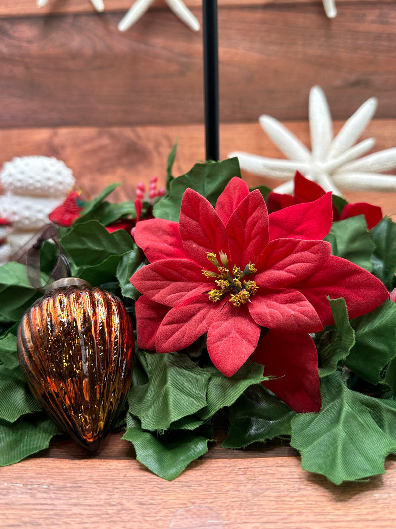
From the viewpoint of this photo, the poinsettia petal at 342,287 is 0.337 metres away.
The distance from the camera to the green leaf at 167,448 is 0.333 metres.
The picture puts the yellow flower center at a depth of 0.350 metres.
